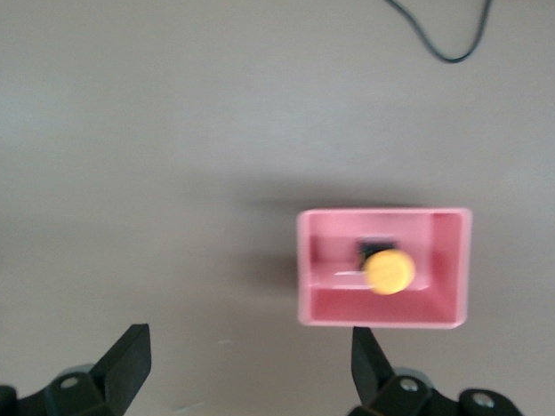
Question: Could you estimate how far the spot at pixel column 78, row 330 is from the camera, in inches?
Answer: approx. 17 in

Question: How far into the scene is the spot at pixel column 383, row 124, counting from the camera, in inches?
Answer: approx. 14 in

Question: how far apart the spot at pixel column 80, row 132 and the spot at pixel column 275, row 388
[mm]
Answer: approx. 383 mm

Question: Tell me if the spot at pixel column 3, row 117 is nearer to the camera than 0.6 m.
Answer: yes

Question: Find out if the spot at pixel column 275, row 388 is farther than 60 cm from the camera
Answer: no

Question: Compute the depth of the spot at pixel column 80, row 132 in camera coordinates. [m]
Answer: approx. 0.40 m

